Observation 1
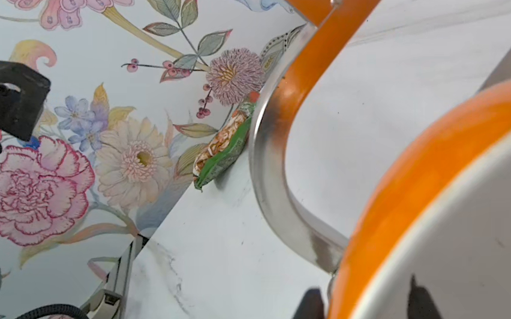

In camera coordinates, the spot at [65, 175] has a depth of 27.3 inches.
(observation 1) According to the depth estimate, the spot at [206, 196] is 22.9 inches from the camera.
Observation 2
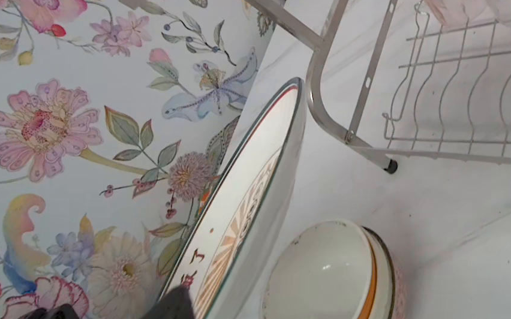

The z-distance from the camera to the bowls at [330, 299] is 16.2 inches.
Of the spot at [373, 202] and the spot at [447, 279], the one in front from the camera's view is the spot at [447, 279].
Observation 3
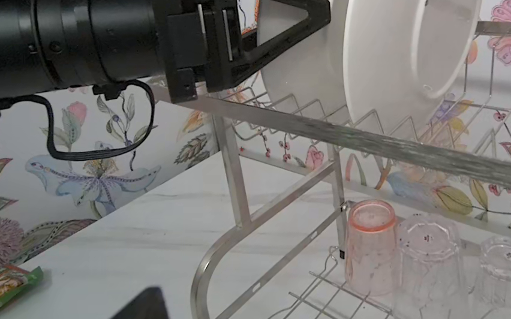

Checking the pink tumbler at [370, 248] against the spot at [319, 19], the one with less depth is the spot at [319, 19].
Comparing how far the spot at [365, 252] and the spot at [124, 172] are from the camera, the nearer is the spot at [365, 252].
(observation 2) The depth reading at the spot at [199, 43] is 35.0 inches.
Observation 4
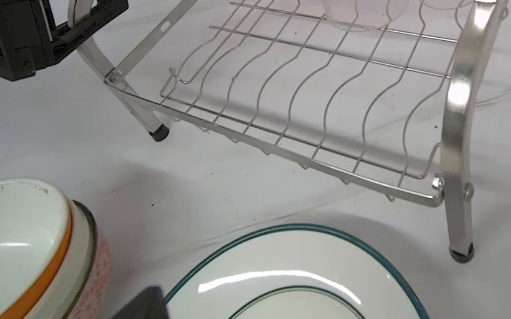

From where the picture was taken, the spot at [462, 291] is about 10.1 inches away.
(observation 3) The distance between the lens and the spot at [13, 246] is 33.7 inches.
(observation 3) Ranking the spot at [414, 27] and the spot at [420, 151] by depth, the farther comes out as the spot at [414, 27].
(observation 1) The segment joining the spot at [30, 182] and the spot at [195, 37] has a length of 11.7 inches.
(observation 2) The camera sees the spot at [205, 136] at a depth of 35.9 inches.
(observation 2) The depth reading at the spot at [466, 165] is 15.2 inches.
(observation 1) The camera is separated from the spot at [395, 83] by 13.2 inches.
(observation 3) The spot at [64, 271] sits 29.9 inches from the camera.
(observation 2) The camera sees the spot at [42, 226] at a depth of 31.2 inches.
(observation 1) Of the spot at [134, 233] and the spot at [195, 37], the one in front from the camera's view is the spot at [195, 37].
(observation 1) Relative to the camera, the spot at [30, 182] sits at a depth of 27.2 inches.
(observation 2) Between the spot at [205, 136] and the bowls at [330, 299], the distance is 21.9 inches.
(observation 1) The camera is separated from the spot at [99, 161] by 27.2 inches.
